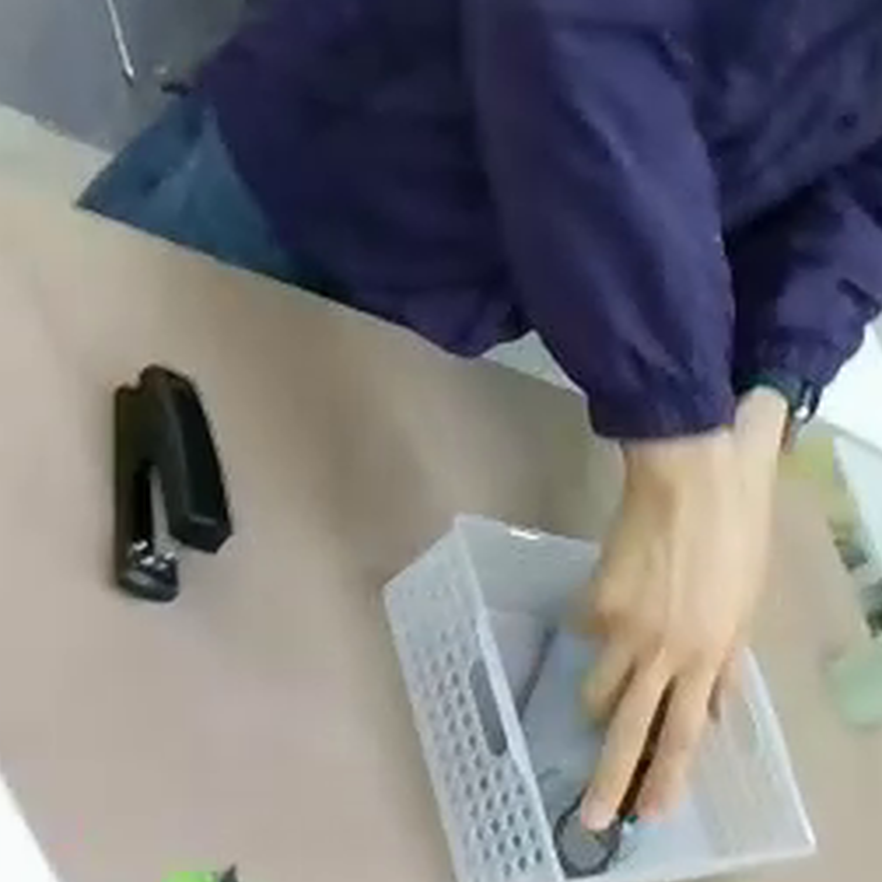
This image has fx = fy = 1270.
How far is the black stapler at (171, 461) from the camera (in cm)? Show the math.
Real size ≈ 11.4 cm
Edges: (171, 372), (171, 600)
Apparent size = 600 − 372 = 228 px
Distance from the camera = focal length × real size ÷ apparent size = 1270 × 11.4 ÷ 228 = 63.5 cm
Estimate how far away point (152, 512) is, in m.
0.590
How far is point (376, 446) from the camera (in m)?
0.785
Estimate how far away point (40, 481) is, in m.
0.573
